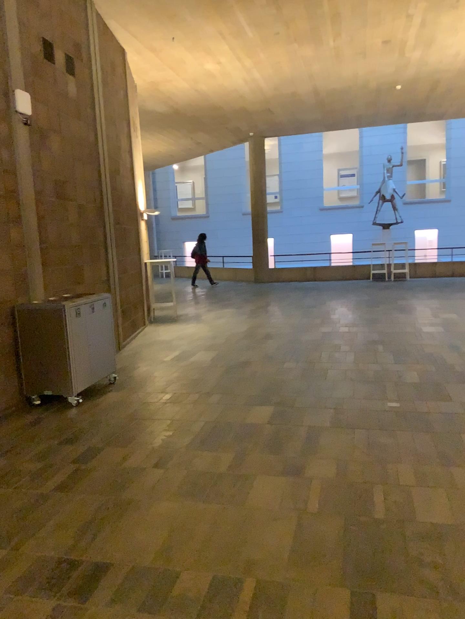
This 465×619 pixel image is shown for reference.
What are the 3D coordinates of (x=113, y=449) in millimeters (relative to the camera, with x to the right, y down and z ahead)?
(-878, 1099, 3836)

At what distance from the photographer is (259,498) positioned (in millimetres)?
3045

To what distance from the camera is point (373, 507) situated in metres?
2.88

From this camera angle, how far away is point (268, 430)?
407 cm

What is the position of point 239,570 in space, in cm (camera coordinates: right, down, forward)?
(4, 125, 238)

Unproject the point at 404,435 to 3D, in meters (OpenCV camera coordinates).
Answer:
(1.29, 0.99, 3.85)

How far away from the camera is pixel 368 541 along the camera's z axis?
2.56 m

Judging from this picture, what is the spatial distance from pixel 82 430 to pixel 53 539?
1603 mm

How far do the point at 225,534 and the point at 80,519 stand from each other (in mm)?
841

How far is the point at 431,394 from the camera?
183 inches

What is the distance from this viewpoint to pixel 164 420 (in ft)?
14.4

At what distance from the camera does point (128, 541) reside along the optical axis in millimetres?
2656

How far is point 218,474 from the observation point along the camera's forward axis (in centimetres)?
338

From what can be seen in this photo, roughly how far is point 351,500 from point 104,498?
147 centimetres

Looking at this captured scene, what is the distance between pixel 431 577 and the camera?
2279mm
